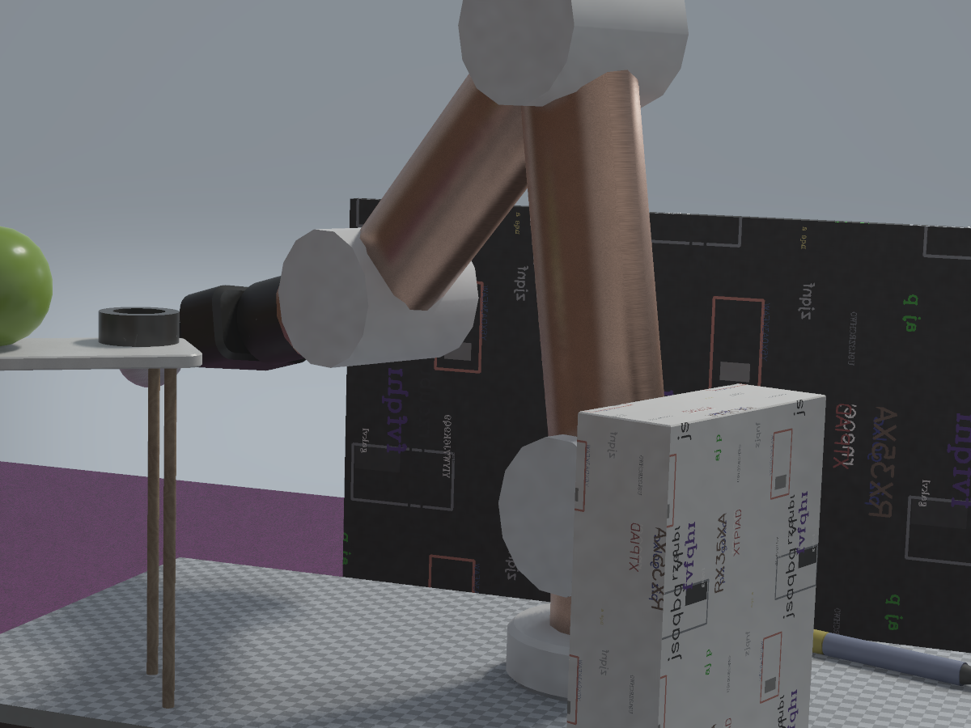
1. How far would I have to move to get from the point at (562, 645) to the marker @ (892, 658) in a straight line?
Just about 0.237 m.
2. So how far away from us is the marker @ (892, 658) in this picture?
I'd say 1.258 m.
3. How far back from the lens is the point at (628, 247)?
Approximately 1.182 m.
4. Camera-to-point at (562, 645) range?
Estimated at 1.178 m.
5. Can you tell how far the point at (730, 717) is from the camera?
Approximately 1.037 m.
6. What depth does the camera see the point at (40, 480) at?
The point at (40, 480) sits about 6.432 m away.
7. How far from the camera would you say the point at (184, 573) is?
Its depth is about 1.470 m.
